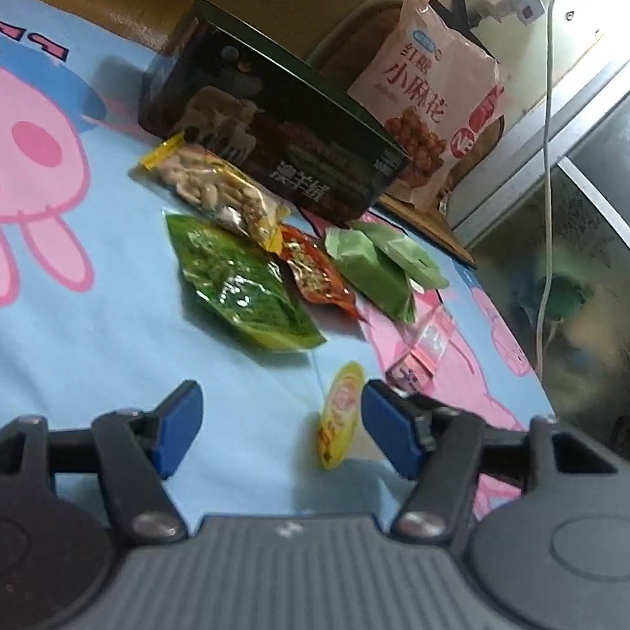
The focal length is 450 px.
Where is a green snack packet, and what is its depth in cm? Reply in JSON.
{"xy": [404, 250], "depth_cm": 31.4}
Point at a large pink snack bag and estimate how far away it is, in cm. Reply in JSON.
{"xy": [430, 86], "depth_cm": 48.9}
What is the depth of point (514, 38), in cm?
55.2
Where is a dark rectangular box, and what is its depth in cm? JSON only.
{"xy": [239, 95], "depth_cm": 27.4}
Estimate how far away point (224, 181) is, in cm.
25.2
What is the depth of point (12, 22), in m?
0.256
